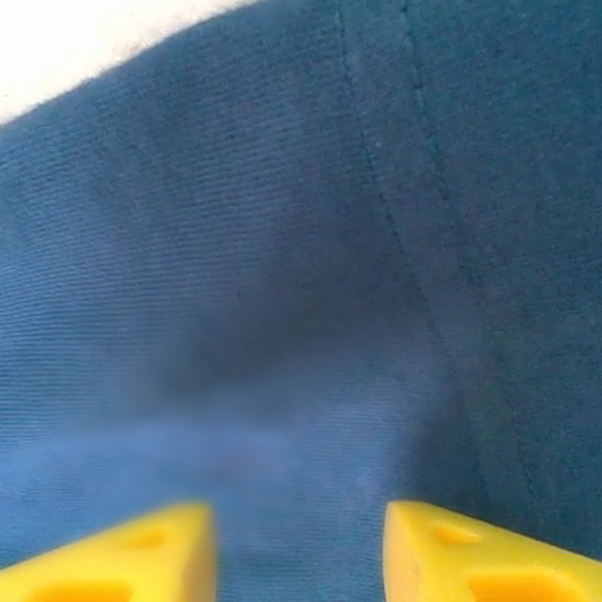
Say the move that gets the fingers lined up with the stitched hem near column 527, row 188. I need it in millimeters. right by 23, then up by 53
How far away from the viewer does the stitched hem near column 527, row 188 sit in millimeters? 65
